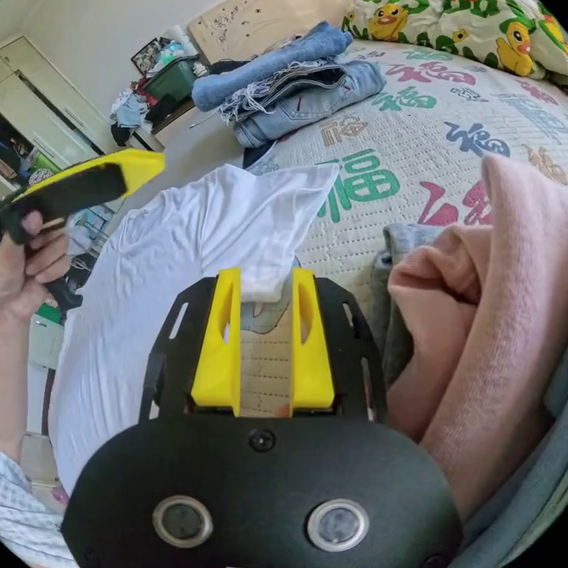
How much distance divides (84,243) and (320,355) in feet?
6.32

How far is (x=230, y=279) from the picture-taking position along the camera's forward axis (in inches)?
4.08

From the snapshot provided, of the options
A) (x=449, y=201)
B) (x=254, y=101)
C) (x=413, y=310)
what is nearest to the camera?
(x=413, y=310)

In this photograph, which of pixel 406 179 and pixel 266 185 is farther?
pixel 266 185

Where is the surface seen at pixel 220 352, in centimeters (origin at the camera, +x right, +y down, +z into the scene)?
(-2.2, 2.4, 7.2)

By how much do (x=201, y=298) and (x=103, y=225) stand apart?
3.01 metres

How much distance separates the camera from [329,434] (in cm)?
4.8

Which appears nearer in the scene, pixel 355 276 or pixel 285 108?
pixel 355 276

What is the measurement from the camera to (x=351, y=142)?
0.28m

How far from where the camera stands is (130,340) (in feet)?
0.90

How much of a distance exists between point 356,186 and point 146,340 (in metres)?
0.35

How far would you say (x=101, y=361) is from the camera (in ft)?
0.93

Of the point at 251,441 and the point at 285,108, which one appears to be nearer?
the point at 251,441

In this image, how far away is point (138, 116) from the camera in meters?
1.32

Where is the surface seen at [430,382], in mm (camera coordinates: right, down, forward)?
(68, 46, 82)

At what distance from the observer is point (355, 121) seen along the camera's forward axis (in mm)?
298

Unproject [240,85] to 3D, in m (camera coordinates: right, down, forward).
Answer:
(-0.066, -0.328, 0.258)

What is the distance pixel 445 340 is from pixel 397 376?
4.7 centimetres

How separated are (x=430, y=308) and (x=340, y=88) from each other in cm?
40.7

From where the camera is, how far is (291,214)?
258 millimetres

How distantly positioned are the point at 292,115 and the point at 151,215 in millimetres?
382

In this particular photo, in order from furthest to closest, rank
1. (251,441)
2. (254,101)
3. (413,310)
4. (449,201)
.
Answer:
(254,101) > (449,201) > (413,310) > (251,441)

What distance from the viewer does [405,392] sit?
90mm
